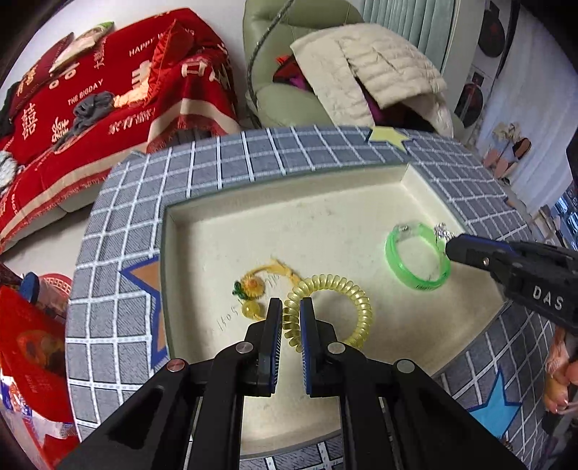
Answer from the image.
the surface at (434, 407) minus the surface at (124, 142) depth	-56 centimeters.
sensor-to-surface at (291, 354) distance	15 centimeters.
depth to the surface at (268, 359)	7 centimeters.
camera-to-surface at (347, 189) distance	25 centimeters.
